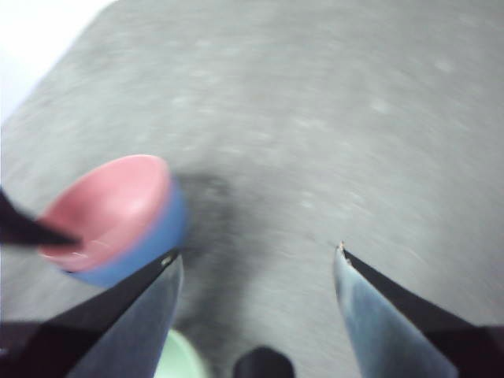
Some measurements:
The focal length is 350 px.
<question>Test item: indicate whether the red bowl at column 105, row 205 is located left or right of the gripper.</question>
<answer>left</answer>
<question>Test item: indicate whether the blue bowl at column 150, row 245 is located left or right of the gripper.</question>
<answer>left</answer>
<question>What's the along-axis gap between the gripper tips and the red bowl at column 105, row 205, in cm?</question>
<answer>26 cm</answer>
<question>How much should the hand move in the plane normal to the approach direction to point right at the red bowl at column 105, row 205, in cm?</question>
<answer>left: 17 cm and down: 9 cm</answer>
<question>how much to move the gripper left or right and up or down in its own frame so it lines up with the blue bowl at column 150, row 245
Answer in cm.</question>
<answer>left: 10 cm and down: 9 cm</answer>
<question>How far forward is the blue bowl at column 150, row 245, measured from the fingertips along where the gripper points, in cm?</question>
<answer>17 cm</answer>
